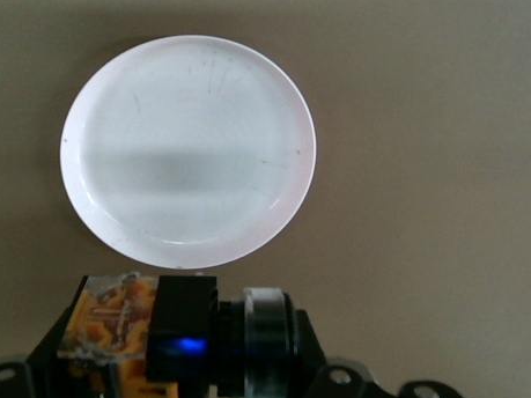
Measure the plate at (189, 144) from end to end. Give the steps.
Physical size ~ 18.4 cm
Edges: (60, 152), (315, 152)
Size in pixels = 315 - 60 = 255 px
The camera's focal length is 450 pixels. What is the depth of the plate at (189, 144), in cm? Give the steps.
Distance = focal length * physical size / size in pixels = 450 * 18.4 / 255 = 32.5 cm
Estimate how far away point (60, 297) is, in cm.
38.4
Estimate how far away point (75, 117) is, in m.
0.306
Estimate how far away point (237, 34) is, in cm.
30.9
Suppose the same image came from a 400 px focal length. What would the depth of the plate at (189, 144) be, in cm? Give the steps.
Distance = focal length * physical size / size in pixels = 400 * 18.4 / 255 = 28.9 cm
